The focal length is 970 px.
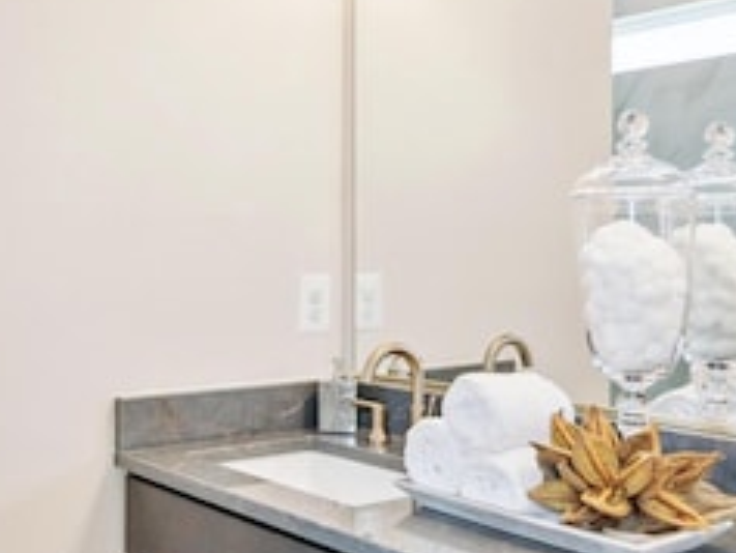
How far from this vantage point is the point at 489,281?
2.02m

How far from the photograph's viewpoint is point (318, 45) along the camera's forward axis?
6.91 feet

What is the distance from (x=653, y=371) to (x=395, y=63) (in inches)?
35.5

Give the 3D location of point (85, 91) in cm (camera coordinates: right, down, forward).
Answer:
(-51, -33, 173)

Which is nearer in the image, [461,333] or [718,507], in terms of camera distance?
[718,507]

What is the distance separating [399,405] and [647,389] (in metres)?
0.55

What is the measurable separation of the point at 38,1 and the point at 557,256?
3.38ft

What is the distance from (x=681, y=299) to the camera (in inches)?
61.6

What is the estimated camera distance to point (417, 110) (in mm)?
2138

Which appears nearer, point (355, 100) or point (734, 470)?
point (734, 470)

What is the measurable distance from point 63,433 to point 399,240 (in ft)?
2.74

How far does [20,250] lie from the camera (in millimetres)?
1628

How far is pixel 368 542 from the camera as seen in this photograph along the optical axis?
4.06ft

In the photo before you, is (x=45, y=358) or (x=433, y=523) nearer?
(x=433, y=523)

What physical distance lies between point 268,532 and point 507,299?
770 millimetres

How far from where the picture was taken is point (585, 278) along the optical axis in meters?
1.64

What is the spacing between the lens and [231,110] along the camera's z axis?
76.9 inches

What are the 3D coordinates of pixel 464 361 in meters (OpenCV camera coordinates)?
(0.19, 0.18, 2.03)

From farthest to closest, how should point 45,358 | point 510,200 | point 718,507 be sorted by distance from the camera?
point 510,200 → point 45,358 → point 718,507

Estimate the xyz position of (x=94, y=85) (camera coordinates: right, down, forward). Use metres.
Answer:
(-0.50, -0.35, 1.75)

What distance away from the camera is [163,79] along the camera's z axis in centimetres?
185

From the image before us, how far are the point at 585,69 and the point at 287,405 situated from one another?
0.85 meters

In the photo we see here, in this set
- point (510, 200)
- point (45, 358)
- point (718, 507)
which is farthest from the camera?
point (510, 200)
